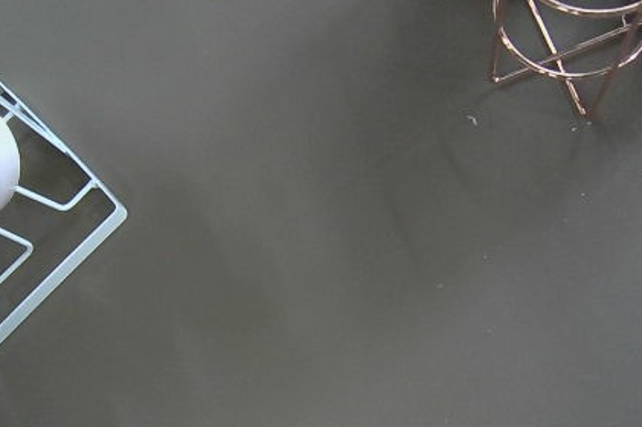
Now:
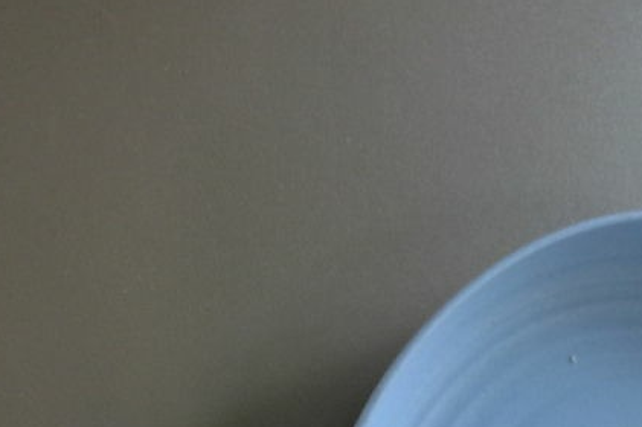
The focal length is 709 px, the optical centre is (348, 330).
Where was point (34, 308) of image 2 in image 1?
out of view
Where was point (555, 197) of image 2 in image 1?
out of view
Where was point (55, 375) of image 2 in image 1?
out of view
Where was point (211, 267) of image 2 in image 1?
out of view
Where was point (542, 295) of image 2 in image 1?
out of view
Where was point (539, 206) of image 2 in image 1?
out of view
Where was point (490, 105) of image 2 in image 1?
out of view
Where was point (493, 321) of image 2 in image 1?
out of view
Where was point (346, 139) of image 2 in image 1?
out of view
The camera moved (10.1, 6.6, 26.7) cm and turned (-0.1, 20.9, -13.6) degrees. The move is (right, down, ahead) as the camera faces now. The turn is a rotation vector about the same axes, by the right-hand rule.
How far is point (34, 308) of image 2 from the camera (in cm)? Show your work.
In image 1: out of view, so can't triangulate
Depth by eye: about 17.2 cm
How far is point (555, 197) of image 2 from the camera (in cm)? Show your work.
In image 1: out of view, so can't triangulate
Depth by eye: about 21.6 cm
